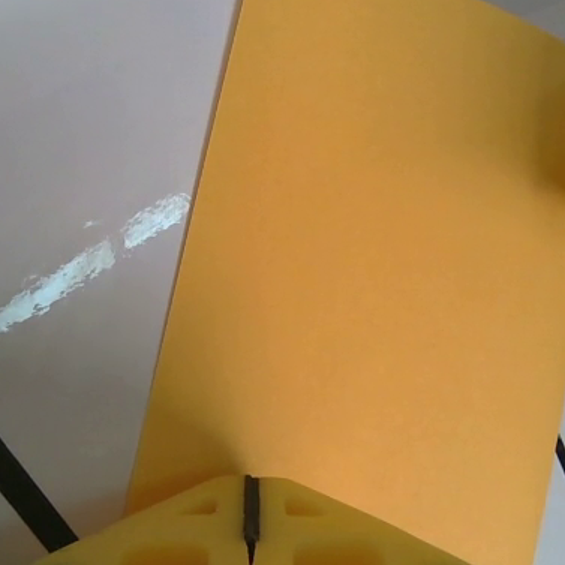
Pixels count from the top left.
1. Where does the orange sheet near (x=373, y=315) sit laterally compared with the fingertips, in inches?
right 0.9 inches
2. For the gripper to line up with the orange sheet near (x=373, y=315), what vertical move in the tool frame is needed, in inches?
up 0.7 inches
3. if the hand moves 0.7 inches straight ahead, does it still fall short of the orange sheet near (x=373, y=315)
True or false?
true
